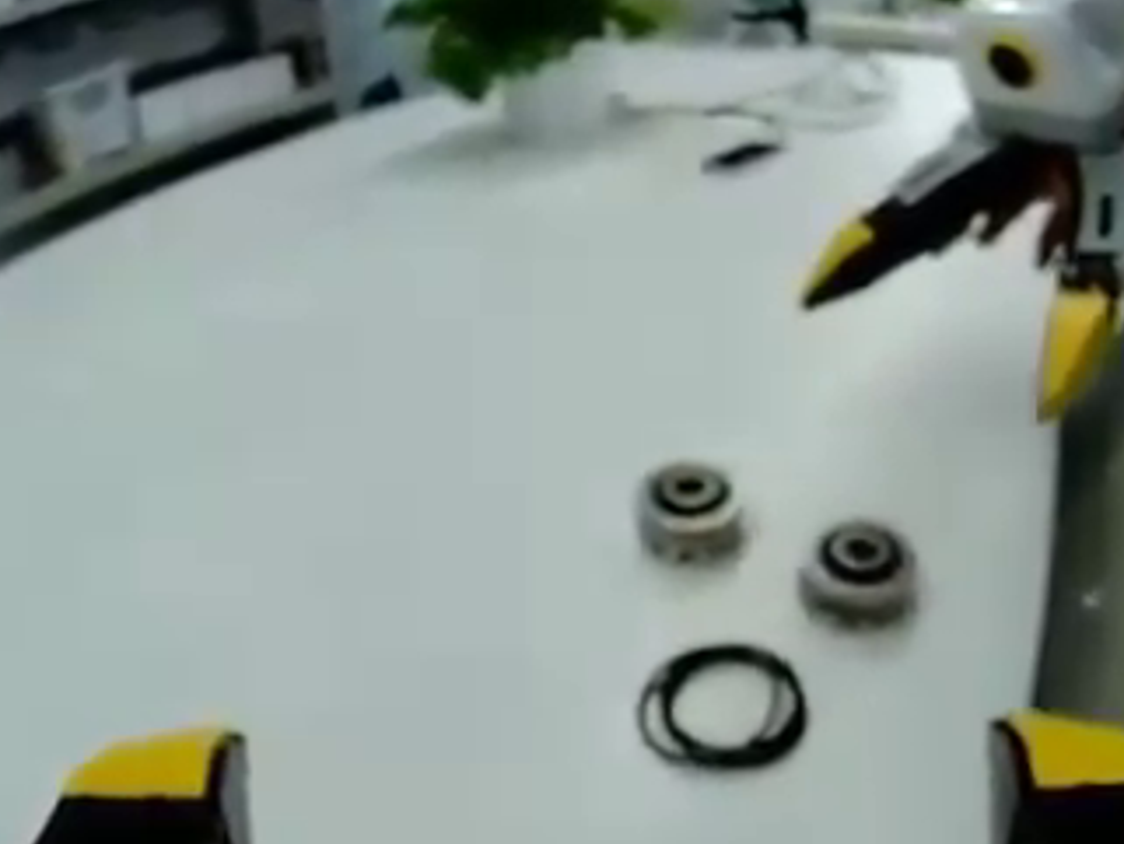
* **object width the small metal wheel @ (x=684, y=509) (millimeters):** 38
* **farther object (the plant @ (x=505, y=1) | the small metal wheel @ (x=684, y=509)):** plant
